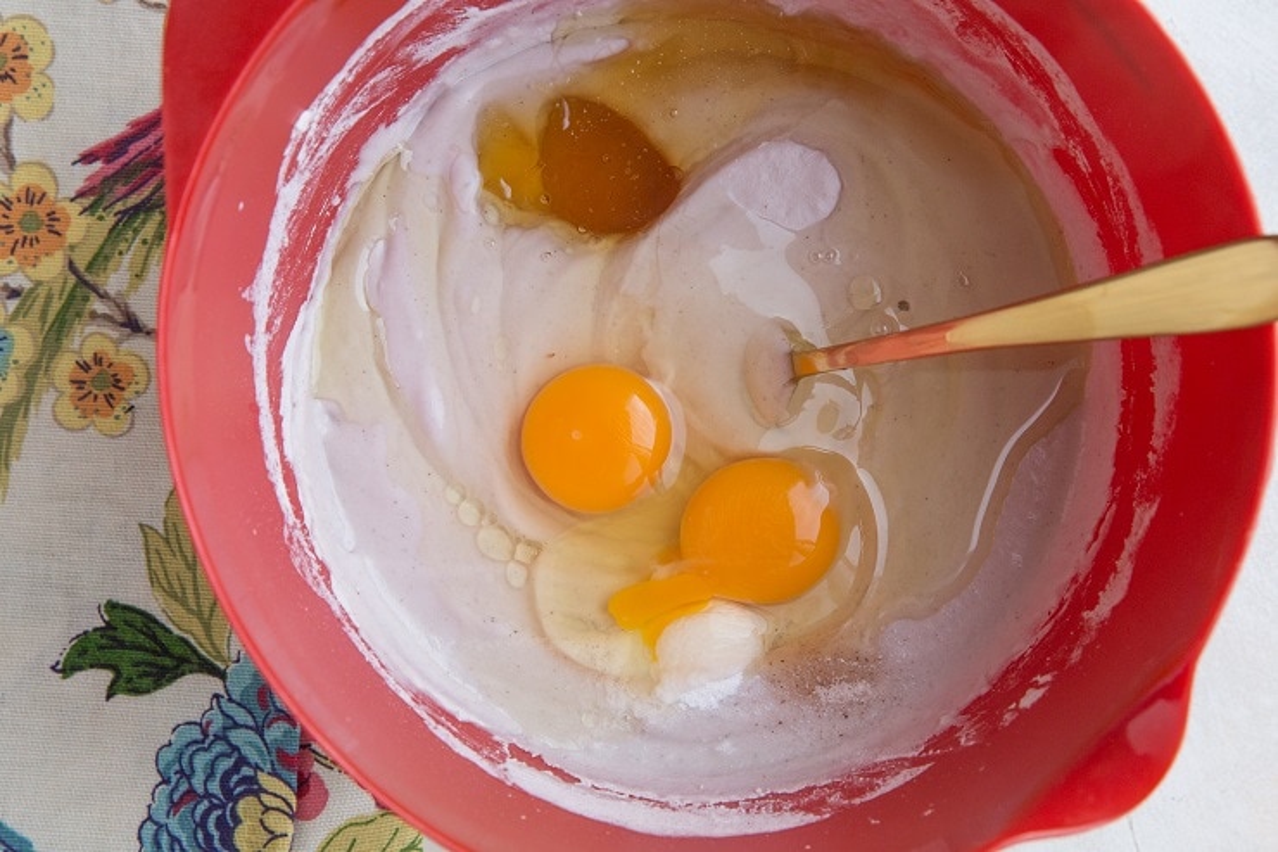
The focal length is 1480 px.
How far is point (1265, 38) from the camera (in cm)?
37.2
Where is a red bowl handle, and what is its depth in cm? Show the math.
Location: (1116, 766)
Edges: (1016, 842), (1192, 683)
Span in the image = sqrt((1192 - 1016)^2 + (842 - 683)^2) = 237 px
Physical span: about 5.1 cm
Distance from the camera = focal length * physical span / span in the image = 1480 * 5.1 / 237 = 31.8 cm
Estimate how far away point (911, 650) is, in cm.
38.8
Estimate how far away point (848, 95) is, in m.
0.391
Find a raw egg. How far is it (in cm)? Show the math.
Location: (741, 545)
Edges: (617, 623), (828, 488)
Span in the image = sqrt((828 - 617)^2 + (623 - 488)^2) = 250 px
Physical span: about 6.5 cm
Distance from the camera = focal length * physical span / span in the image = 1480 * 6.5 / 250 = 38.5 cm
